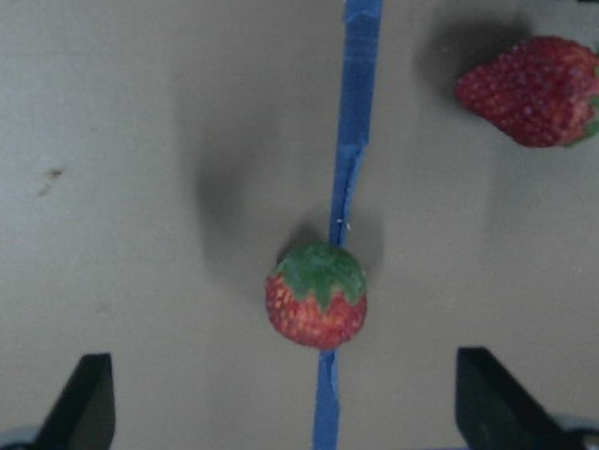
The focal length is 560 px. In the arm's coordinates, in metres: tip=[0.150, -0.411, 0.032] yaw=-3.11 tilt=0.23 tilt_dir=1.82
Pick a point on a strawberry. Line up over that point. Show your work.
Strawberry: at (315, 286)
Spot straight below the gripper: (275, 334)
Error right in the picture ≈ 0.012 m
Error up in the picture ≈ 0.018 m
Picture right, in the arm's axes = (cos(yaw), sin(yaw)) = (cos(-3.11), sin(-3.11)) = (-1.000, -0.032)
Picture up, in the arm's axes = (-sin(yaw), cos(yaw)) = (0.032, -1.000)
Move = error right · picture right + error up · picture up = 0.012 · (-1.000, -0.032) + 0.018 · (0.032, -1.000) = (-0.011, -0.018) m
New position = tip + move = (0.150, -0.411) + (-0.011, -0.018) = (0.139, -0.429) m
Distance to move = √((-0.011)² + (-0.018)²) = 0.021 m
Already lined up (within 0.02 m)? 0.021 ≥ 0.02, so no
